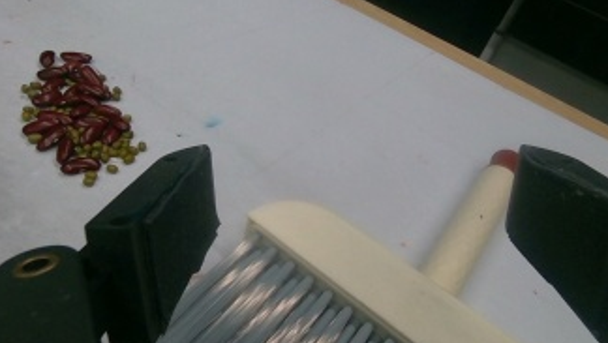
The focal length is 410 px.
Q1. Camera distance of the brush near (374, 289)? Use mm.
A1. 184 millimeters

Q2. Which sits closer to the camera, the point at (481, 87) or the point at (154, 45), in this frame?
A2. the point at (154, 45)

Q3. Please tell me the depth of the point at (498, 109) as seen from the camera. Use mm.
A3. 354 millimeters

